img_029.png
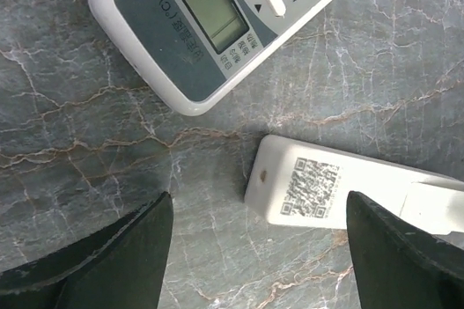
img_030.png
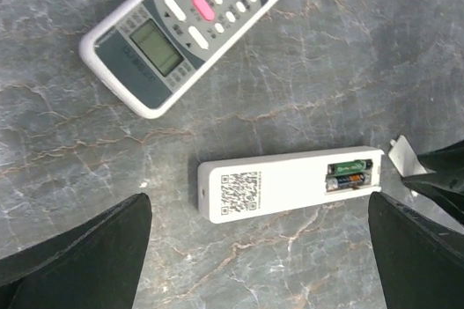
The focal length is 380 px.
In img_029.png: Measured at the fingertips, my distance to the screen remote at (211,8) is seven centimetres.
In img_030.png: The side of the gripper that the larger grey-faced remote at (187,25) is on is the left.
